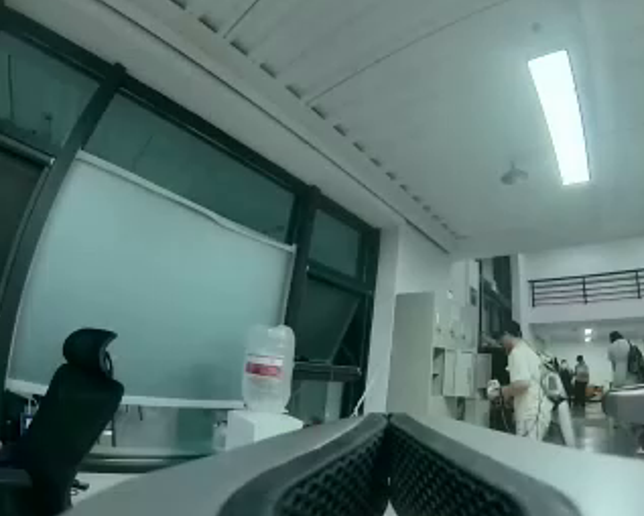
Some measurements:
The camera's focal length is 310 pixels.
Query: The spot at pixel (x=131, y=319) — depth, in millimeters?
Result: I'd say 1632 millimeters.
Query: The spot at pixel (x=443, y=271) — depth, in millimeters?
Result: I'd say 3553 millimeters.
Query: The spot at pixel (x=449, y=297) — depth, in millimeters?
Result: I'd say 2620 millimeters.
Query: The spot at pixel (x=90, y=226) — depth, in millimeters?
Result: I'd say 1539 millimeters.
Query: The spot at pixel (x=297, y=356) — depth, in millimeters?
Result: I'd say 2524 millimeters.
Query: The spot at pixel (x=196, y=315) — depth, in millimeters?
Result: I'd say 1896 millimeters.
